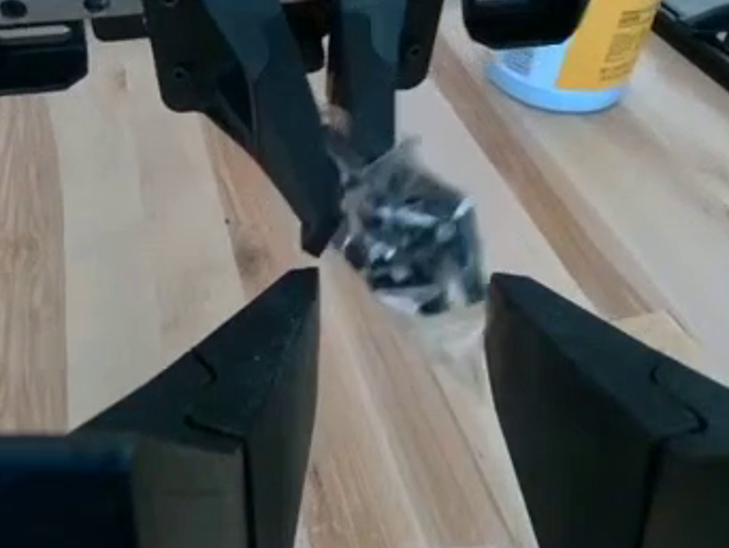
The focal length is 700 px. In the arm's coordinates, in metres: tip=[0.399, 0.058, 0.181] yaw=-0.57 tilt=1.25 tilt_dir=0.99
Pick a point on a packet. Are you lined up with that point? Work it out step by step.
Packet: at (412, 242)
Going straight down, the gripper lands: below the picture
Error right in the picture ≈ 0.004 m
Error up in the picture ≈ 0.018 m
Picture right, in the arm's axes = (cos(yaw), sin(yaw)) = (cos(-0.57), sin(-0.57)) = (0.842, -0.540)
Picture up, in the arm's axes = (-sin(yaw), cos(yaw)) = (0.540, 0.842)
Move = error right * picture right + error up * picture up = 0.004 * (0.842, -0.540) + 0.018 * (0.540, 0.842) = (0.013, 0.013) m
Goal = tip + move = (0.399, 0.058) + (0.013, 0.013) = (0.412, 0.071) m
Length of the move = sqrt(0.013^2 + 0.013^2) = 0.018 m
Lined up (within 0.02 m)? 0.018 < 0.02, so yes
